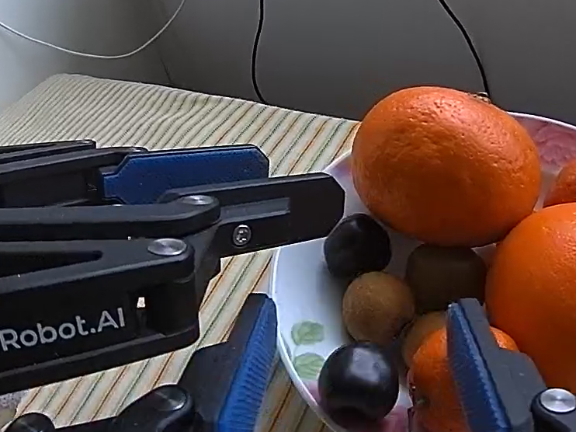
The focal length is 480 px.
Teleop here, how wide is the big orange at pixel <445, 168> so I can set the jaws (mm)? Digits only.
69
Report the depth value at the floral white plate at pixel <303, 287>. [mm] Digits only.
177
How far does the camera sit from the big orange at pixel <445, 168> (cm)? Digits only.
15
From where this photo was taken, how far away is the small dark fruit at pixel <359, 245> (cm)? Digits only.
18
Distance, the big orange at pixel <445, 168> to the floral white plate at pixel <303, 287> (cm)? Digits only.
7
